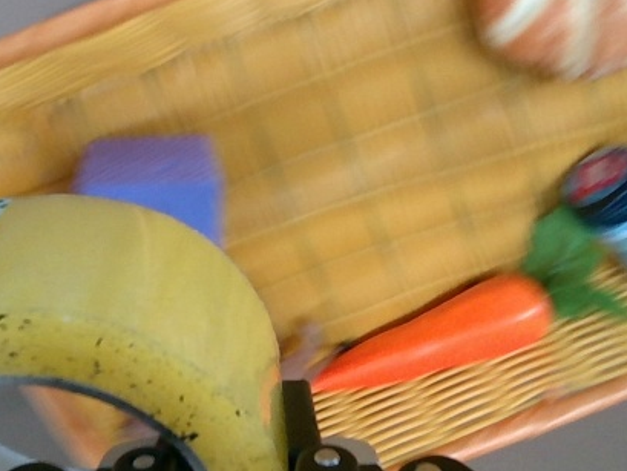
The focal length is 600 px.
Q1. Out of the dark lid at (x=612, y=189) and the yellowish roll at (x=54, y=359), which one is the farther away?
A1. That's the dark lid.

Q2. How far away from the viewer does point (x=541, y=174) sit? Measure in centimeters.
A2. The camera is 35.2 cm from point (x=541, y=174).

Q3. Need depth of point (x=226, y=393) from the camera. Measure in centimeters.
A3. Point (x=226, y=393) sits about 11.7 cm away.

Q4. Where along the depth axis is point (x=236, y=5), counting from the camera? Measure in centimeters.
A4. Maybe 25.0 cm.

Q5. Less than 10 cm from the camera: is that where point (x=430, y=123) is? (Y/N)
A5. N.

